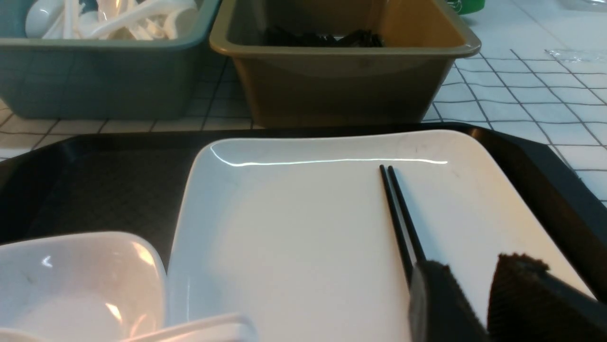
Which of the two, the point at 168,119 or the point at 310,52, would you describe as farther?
the point at 168,119

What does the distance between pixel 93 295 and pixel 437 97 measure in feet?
1.334

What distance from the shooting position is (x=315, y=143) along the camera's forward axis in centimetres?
37.3

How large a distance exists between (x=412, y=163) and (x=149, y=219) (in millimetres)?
223

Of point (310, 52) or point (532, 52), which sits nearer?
point (310, 52)

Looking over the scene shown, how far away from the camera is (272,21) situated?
622mm

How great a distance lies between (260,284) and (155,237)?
0.290 feet

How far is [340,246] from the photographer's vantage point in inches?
12.02

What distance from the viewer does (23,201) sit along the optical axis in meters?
0.317

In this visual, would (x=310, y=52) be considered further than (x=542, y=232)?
Yes

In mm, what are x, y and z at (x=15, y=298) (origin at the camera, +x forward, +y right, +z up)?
(250, -172, -69)

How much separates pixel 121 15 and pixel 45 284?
1.056 ft

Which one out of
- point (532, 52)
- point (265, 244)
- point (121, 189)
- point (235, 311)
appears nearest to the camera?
point (235, 311)

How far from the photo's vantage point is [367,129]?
0.415 meters

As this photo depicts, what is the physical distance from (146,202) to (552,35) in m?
0.664

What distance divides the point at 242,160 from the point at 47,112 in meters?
0.216

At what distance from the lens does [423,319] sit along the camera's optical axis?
3.43 inches

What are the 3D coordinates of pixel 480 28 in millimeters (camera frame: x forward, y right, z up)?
(699, 272, 244)

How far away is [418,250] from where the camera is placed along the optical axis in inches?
11.90

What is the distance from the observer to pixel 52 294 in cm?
25.8

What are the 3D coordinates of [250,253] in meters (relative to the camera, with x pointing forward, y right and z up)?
(0.297, -0.042, -0.052)

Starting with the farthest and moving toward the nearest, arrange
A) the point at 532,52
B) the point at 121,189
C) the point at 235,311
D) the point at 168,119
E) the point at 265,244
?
the point at 532,52 > the point at 168,119 > the point at 121,189 > the point at 265,244 > the point at 235,311

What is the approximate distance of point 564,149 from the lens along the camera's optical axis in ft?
1.397
